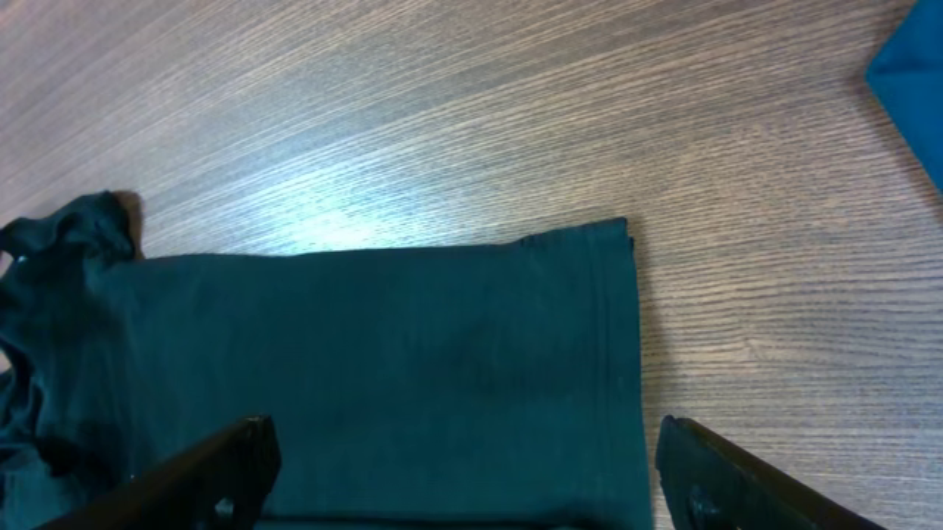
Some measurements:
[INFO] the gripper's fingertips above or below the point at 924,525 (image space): above
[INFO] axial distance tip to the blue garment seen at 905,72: 11cm
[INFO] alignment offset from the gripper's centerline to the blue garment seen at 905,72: right 15cm; up 6cm
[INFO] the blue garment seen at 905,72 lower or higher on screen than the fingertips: higher
